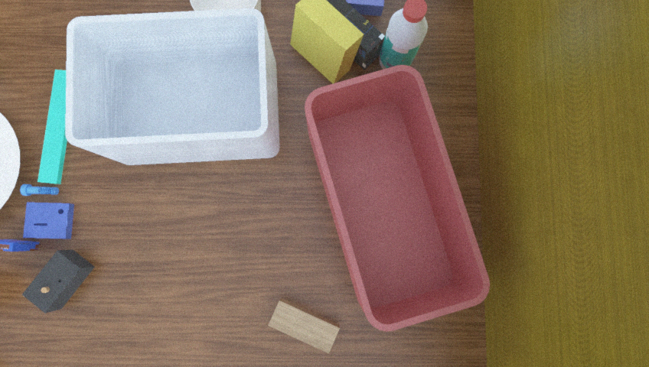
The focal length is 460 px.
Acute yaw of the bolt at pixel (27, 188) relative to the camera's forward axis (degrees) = 87
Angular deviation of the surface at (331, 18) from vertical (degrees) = 77
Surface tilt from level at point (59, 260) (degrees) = 0
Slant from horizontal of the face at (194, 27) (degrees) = 90
